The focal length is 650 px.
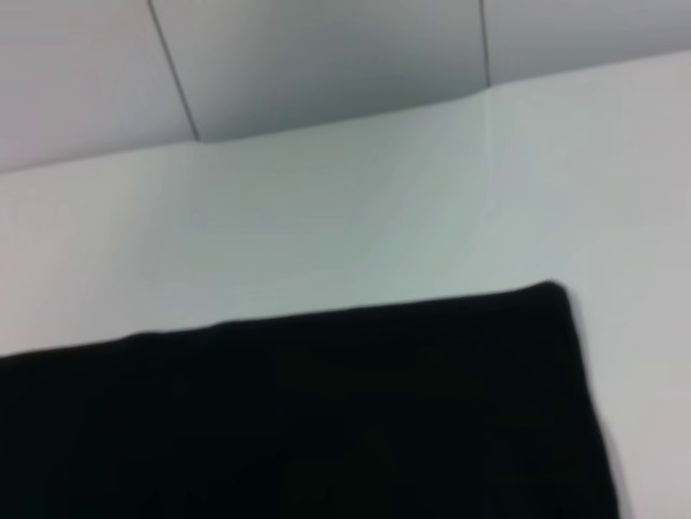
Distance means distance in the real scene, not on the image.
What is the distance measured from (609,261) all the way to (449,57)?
404 millimetres

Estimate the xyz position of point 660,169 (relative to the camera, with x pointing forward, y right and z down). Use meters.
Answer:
(0.560, 0.261, -0.078)

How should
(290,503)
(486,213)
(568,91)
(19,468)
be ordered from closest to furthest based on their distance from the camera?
(290,503) < (19,468) < (486,213) < (568,91)

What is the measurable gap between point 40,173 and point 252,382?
61.8 cm

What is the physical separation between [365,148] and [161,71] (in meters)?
0.277

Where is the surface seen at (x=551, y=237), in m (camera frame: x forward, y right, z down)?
(0.506, 0.154, -0.019)

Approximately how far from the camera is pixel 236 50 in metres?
0.786

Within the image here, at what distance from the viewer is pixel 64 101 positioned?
835mm

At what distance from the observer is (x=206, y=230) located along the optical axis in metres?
0.647

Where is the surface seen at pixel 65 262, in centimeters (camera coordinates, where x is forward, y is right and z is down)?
(65.4, -28.4, 0.1)

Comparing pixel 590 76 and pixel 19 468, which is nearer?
pixel 19 468

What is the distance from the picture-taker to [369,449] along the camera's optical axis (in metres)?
0.364

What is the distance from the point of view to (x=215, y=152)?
0.832 metres

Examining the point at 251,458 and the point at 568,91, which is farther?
the point at 568,91

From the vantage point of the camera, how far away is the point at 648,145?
601 mm

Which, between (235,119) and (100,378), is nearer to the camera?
(100,378)

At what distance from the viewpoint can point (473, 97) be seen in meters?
0.801

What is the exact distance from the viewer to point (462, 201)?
58.5 centimetres

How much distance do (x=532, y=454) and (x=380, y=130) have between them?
51.6 centimetres

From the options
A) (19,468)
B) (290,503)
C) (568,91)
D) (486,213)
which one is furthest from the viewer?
(568,91)

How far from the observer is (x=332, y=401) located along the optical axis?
40.3cm

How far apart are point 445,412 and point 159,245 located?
37.3 centimetres

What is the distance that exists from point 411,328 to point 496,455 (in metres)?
0.123
